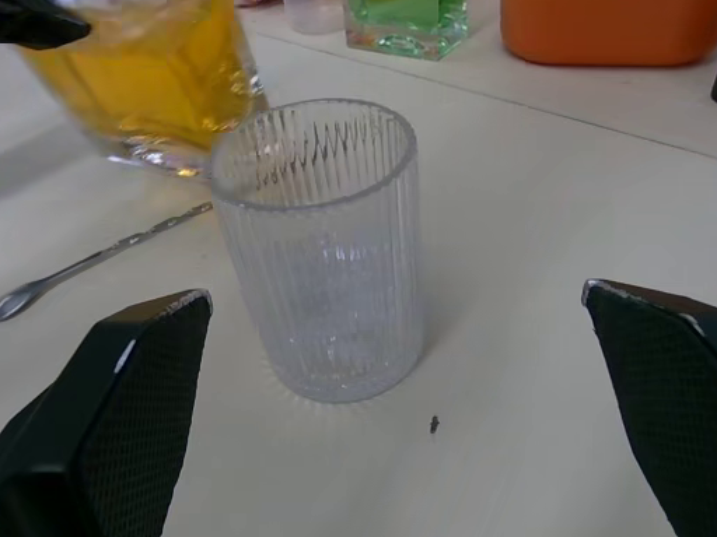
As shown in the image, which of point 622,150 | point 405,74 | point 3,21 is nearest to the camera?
point 3,21

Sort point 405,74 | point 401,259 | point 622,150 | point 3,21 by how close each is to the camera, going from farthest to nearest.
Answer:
point 405,74 → point 622,150 → point 3,21 → point 401,259

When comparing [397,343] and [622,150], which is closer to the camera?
[397,343]

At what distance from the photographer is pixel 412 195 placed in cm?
16.7

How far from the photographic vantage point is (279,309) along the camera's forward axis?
0.601ft

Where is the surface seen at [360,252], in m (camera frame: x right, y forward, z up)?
(0.001, 0.161, 0.005)

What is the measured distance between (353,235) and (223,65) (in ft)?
0.59

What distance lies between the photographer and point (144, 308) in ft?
0.28

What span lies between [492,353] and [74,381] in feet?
0.58

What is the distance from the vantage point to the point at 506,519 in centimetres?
17.0

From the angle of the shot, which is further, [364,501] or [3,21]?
[3,21]

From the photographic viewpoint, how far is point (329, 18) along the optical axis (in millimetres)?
484

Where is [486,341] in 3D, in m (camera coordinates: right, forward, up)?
(0.051, 0.221, -0.029)

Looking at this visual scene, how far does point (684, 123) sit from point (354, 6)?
0.26 meters

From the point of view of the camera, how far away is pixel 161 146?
1.052 feet

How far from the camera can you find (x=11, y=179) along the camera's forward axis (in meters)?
0.36

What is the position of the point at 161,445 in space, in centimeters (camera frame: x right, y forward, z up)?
(-2.8, 7.7, -2.5)

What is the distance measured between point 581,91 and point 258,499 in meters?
0.33

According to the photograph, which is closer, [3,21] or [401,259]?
[401,259]

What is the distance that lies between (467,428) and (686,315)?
0.13 metres

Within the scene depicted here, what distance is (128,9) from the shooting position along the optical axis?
0.25 m

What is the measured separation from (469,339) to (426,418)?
0.134 ft

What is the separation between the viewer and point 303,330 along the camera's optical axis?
186 mm
